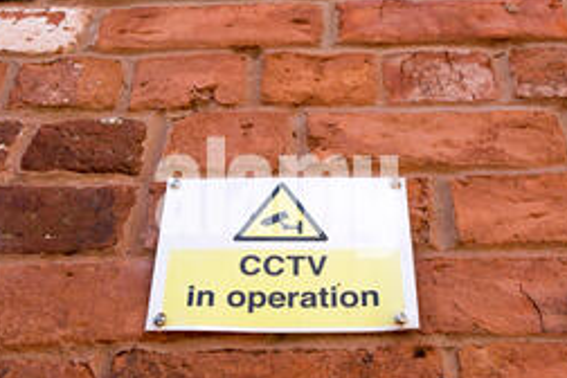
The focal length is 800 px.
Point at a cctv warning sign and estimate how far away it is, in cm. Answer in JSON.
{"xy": [284, 257], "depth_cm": 60.0}
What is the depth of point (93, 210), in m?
0.635
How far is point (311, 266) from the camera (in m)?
0.596
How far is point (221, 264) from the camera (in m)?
0.601
